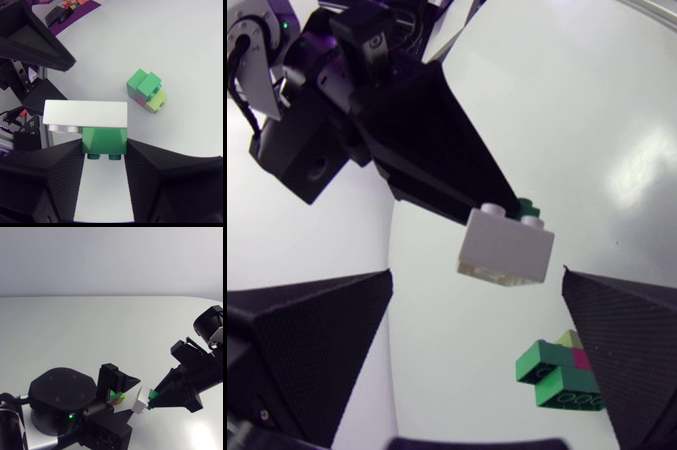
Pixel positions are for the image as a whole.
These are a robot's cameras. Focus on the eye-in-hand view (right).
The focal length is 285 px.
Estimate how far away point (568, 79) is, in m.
0.301
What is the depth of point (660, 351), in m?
0.047
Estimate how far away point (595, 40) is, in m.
0.269
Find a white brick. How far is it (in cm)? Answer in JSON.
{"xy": [507, 248], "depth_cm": 9.5}
